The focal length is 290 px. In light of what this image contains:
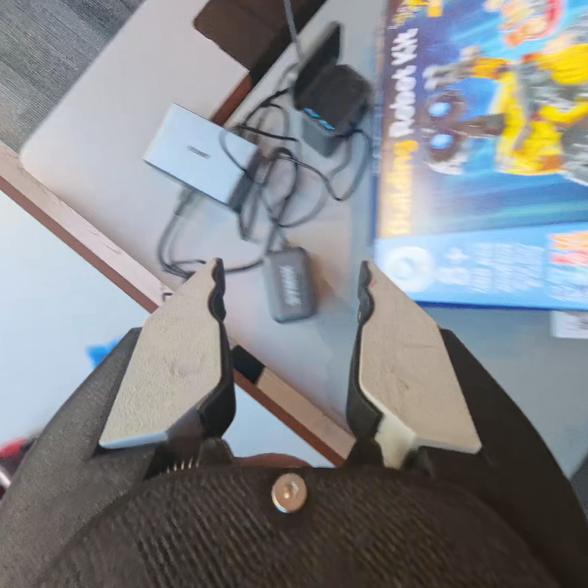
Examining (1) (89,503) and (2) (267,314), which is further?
(2) (267,314)

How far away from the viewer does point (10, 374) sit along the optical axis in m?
0.28

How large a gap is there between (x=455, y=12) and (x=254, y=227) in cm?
27.3

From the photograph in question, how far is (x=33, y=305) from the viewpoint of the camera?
28.4 centimetres

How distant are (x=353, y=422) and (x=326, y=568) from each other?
0.120 ft

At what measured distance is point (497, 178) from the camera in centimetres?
23.2

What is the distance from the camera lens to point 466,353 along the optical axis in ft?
0.27

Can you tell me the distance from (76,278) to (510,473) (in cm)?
34.4

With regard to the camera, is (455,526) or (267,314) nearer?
(455,526)

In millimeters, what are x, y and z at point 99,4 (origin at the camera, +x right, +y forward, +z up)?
(-697, 1027, 1036)

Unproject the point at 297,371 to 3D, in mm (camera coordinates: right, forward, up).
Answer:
(5, 352, -94)

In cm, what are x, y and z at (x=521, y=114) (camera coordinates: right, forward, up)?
(17.7, 22.4, 13.9)

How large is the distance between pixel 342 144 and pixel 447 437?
36.2cm

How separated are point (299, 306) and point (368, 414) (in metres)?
0.22

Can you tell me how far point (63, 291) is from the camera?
0.28 m

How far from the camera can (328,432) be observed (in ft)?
1.15

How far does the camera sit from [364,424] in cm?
7.3

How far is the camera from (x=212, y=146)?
31.8 centimetres

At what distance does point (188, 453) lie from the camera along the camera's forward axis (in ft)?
0.22

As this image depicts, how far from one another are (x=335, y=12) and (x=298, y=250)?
0.32 m
